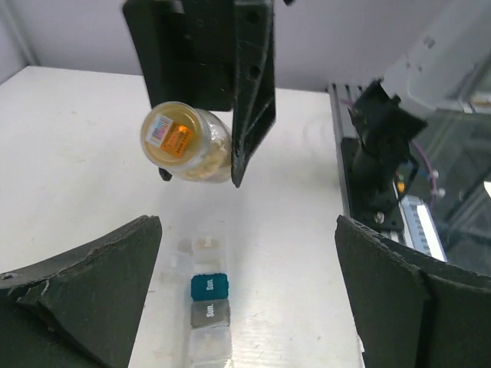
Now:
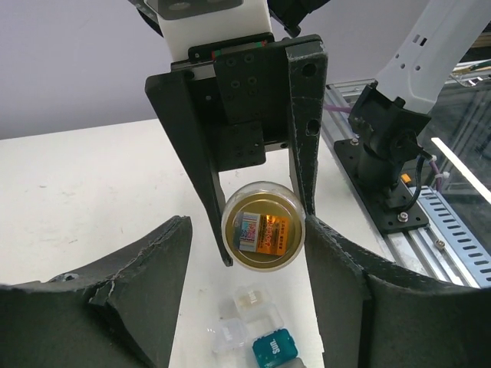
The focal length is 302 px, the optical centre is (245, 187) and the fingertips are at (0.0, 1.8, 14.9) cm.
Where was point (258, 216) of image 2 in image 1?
[171, 122]
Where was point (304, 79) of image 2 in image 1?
[249, 25]
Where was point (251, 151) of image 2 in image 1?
[218, 95]
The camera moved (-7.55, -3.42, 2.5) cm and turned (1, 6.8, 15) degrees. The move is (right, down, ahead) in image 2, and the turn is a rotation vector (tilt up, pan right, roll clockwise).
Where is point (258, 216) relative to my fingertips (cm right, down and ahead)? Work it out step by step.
In image 1: (171, 122)
Lens distortion: small
Corrected for the turn = (171, 122) rotated by (-1, -6.8, -15) degrees = (118, 152)
Disparity in x = 118 − 258 = -140 px
Pixels from centre = 118 − 245 = -127 px
Depth = (focal length × move right − pixels from centre × move ahead) / disparity = (302 × (-7.55) − (-127) × 2.5) / (-140) = (-2280.1 − (-317.5)) / (-140) = -1962.6 / (-140) = 14.0 cm
Right of the camera = (x − centre x) × depth / focal length = (258 − 245) × 14.0 / 302 = 0.6 cm
Down from the camera = (y − centre y) × depth / focal length = (216 − 187) × 14.0 / 302 = 1.3 cm
Offset = (right, down, depth) − fingertips = (0.6, 1.3, 14.0) − (0.0, 1.8, 14.9) = (0.6, -0.5, -0.9) cm
Between the fingers? yes
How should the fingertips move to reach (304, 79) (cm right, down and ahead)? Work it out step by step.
In image 1: (249, 25)
Lens distortion: small
Corrected for the turn = (249, 25) rotated by (-1, -6.8, -15) degrees = (172, 39)
Disparity in x = 172 − 304 = -132 px
Pixels from centre = 172 − 245 = -73 px
Depth = (focal length × move right − pixels from centre × move ahead) / disparity = (302 × (-7.55) − (-73) × 2.5) / (-132) = (-2280.1 − (-182.5)) / (-132) = -2097.6 / (-132) = 15.9 cm
Right of the camera = (x − centre x) × depth / focal length = (304 − 245) × 15.9 / 302 = 3.1 cm
Down from the camera = (y − centre y) × depth / focal length = (79 − 187) × 15.9 / 302 = -5.7 cm
Offset = (right, down, depth) − fingertips = (3.1, -5.7, 15.9) − (0.0, 1.8, 14.9) = (3.1, -7.5, 1.0) cm
Between the fingers? no
